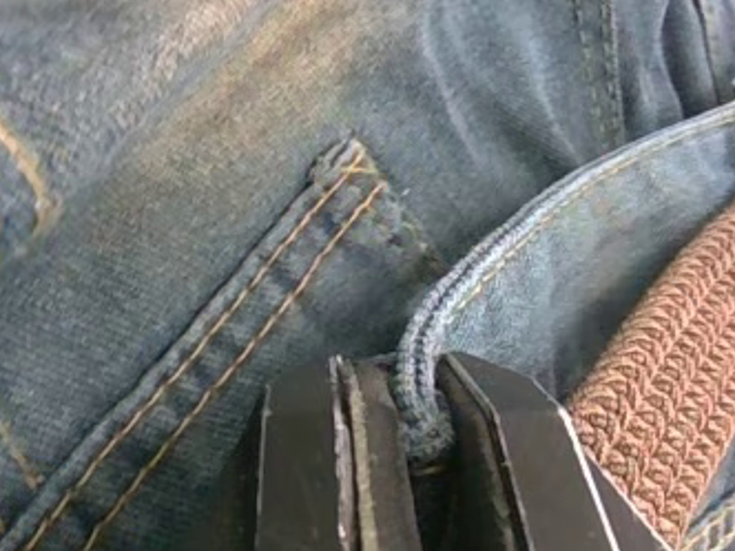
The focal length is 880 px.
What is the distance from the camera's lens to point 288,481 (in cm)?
6.7

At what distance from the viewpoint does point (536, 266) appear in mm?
130

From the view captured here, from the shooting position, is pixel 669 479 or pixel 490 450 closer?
pixel 490 450

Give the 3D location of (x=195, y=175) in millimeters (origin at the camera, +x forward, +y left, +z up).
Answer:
(105, 20, 12)

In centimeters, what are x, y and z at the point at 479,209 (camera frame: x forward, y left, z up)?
(13.7, -1.7, 1.0)

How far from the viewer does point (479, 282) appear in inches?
4.65

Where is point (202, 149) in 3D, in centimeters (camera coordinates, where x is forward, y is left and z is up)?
(10.6, 2.0, 1.5)

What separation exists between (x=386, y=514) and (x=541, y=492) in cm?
1.2

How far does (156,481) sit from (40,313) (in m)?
0.02

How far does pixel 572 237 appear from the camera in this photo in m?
0.14

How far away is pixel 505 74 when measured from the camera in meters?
0.15

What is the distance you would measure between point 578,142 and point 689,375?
0.06 m

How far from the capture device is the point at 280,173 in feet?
0.37

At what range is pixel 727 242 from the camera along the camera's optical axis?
0.15 metres

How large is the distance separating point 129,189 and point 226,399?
0.085 ft

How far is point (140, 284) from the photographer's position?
0.10 meters

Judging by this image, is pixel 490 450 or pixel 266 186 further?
pixel 266 186

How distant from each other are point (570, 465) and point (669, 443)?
5.3 centimetres

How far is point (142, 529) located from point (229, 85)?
0.06 meters

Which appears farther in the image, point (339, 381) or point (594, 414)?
point (594, 414)

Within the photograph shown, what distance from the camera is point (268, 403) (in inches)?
3.00
